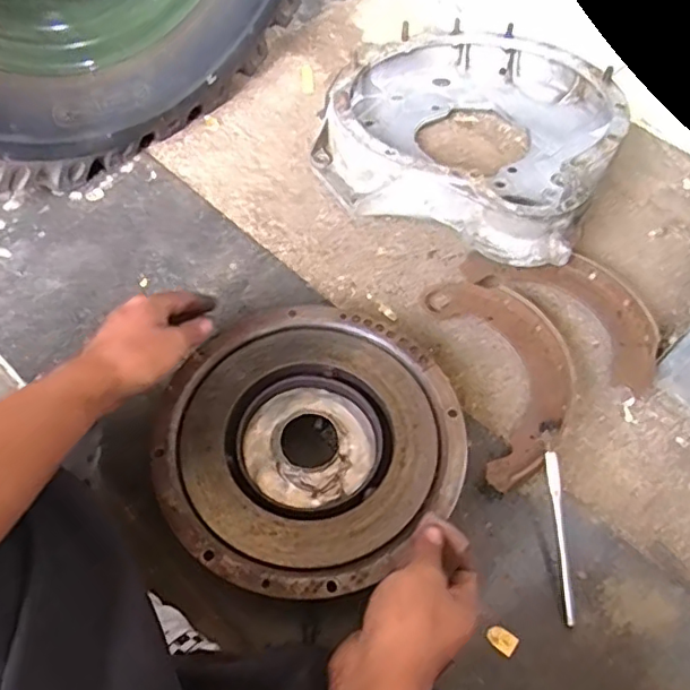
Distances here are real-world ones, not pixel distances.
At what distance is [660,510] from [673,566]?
0.049m

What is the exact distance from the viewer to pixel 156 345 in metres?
0.485

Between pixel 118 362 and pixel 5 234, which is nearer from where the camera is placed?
pixel 118 362

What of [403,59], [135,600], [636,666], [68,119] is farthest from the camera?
[403,59]

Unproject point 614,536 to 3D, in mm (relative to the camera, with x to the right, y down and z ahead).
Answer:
(241, 172, 569)

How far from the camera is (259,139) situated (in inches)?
33.67

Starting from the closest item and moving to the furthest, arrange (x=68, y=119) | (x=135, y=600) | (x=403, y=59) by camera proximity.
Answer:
(x=135, y=600), (x=68, y=119), (x=403, y=59)

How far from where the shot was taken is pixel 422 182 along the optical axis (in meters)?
0.687

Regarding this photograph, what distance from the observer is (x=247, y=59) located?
83.2 centimetres

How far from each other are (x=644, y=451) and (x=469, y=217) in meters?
0.295

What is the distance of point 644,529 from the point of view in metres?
0.573

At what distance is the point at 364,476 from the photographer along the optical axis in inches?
22.18

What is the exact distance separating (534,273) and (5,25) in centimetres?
59.7

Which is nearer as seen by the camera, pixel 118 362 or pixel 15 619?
pixel 15 619

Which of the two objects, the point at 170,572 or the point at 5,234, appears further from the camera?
the point at 5,234

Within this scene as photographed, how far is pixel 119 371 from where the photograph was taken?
1.496 ft

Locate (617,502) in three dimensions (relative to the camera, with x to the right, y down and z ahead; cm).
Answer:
(25.0, 14.5, 58.4)

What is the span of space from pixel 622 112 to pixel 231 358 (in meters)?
0.527

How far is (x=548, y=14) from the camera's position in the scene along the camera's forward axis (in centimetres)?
105.9

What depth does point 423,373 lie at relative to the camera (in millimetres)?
588

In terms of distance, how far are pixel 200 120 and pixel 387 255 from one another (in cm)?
33.8

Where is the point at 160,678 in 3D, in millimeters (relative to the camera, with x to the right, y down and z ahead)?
(-117, 210, 401)

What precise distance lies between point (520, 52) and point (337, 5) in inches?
12.58
